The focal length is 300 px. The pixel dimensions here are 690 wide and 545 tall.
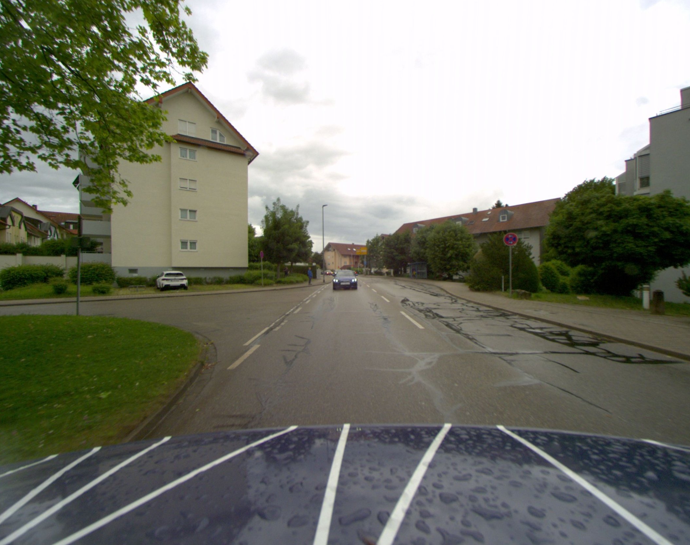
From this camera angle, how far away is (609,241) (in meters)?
12.5

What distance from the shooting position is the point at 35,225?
178 ft

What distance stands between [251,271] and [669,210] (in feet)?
94.0

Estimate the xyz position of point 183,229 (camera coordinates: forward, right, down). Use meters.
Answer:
(27.14, -14.51, -3.81)

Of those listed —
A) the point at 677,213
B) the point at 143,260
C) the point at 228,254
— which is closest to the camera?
the point at 677,213

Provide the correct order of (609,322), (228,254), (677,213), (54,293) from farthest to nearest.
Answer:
(228,254) → (54,293) → (677,213) → (609,322)

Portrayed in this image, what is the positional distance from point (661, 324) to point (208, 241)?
2972cm

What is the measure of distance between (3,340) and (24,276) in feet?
79.2

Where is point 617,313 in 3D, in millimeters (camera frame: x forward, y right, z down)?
(9567, 8824, 1320)

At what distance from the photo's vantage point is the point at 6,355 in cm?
461

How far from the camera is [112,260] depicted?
24.7 meters

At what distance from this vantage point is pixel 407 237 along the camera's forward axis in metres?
57.1

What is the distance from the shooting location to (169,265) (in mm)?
26978

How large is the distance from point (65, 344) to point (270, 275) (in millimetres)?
22345

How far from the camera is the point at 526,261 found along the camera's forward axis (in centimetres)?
2142

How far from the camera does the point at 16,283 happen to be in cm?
2186

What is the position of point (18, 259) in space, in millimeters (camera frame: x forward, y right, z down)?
(25014, -27020, -1087)

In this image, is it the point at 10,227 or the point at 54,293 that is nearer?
the point at 54,293

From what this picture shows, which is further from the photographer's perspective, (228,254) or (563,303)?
(228,254)

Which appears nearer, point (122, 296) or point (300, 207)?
point (122, 296)

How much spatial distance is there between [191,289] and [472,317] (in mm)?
21967

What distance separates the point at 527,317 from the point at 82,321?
13282 millimetres

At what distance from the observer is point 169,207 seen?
91.2ft
